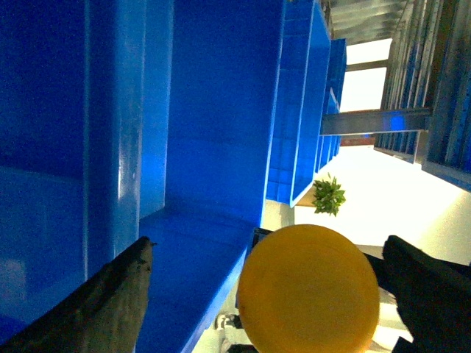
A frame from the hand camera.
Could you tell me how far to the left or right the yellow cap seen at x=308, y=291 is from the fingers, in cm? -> right: 1.6 centimeters
